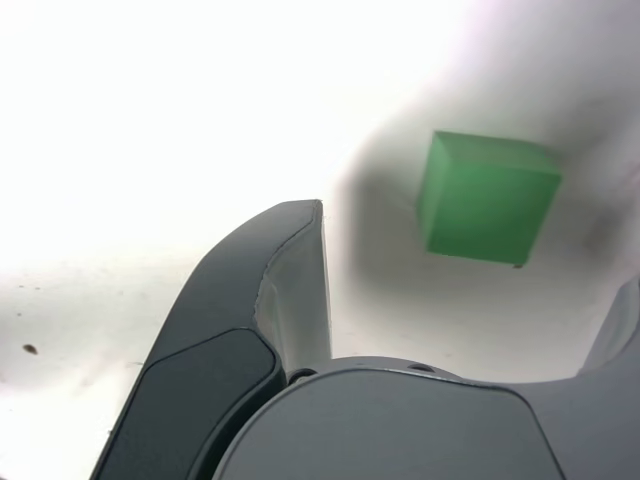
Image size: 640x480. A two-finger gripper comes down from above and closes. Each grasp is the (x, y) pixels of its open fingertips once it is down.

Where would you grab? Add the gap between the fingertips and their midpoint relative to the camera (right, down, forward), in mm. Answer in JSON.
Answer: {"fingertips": [[452, 84], [478, 267]], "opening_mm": 87, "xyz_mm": [65, -24, 169]}

